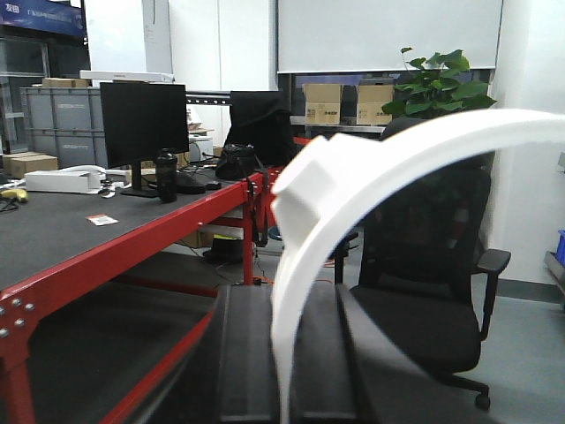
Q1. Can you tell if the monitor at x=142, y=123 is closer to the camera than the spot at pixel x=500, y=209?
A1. yes

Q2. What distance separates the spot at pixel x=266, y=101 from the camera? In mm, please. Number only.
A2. 2628

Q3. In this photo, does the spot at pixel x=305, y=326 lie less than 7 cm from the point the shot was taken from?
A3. no

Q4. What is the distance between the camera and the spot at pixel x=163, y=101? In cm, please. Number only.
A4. 202.8

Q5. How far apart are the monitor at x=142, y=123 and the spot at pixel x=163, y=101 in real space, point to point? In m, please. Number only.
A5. 0.181

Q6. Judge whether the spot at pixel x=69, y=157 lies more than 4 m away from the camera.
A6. no

